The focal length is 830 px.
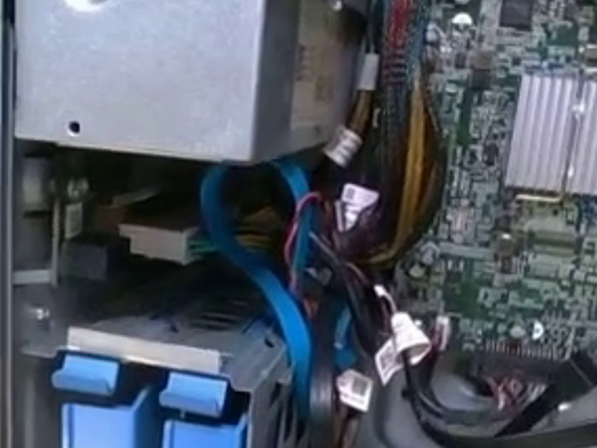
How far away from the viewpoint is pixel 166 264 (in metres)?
0.28

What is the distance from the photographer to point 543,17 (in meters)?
0.31

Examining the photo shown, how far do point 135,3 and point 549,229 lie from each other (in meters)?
0.19

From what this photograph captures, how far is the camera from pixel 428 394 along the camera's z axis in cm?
34.2

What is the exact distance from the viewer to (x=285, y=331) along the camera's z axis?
0.25 metres

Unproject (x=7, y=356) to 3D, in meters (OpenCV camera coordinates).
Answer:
(-0.079, 0.036, 0.219)

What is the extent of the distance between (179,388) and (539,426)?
0.602ft

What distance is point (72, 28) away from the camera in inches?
7.86

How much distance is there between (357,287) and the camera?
0.27m

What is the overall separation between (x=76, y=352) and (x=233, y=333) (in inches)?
1.77

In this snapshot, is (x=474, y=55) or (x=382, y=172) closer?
(x=382, y=172)

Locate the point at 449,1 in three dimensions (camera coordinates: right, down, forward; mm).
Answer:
(55, -82, 319)

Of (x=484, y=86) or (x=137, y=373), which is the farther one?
(x=484, y=86)

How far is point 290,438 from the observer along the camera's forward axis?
0.935 feet

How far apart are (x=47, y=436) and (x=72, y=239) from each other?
0.06 meters

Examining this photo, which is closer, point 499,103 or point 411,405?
point 499,103

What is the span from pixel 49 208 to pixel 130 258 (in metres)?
0.04

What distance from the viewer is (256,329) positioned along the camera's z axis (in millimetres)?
251

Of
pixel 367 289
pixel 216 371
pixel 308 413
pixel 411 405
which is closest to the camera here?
pixel 216 371

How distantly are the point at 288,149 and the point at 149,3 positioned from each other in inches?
2.33

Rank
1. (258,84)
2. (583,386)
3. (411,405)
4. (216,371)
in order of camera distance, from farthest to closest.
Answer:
(411,405), (583,386), (216,371), (258,84)

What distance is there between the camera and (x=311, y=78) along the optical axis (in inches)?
9.82

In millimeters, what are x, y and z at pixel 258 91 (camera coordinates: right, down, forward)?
(-9, -30, 195)
